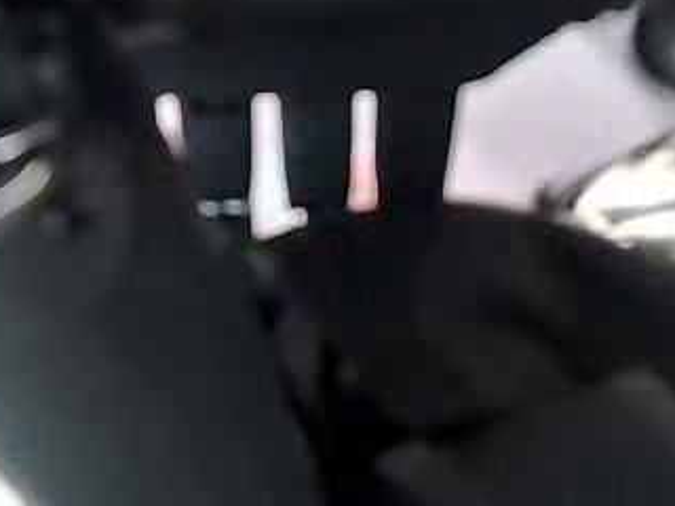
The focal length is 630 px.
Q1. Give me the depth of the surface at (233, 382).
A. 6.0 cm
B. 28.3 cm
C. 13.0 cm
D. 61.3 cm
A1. A

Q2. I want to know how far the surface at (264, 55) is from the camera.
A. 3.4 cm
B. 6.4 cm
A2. B

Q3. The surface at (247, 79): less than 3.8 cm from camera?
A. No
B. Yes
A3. A

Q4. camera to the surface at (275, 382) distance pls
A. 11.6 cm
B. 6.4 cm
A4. B

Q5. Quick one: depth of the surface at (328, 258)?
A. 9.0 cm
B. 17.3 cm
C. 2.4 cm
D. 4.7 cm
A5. A

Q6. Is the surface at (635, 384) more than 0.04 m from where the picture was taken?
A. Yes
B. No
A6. A

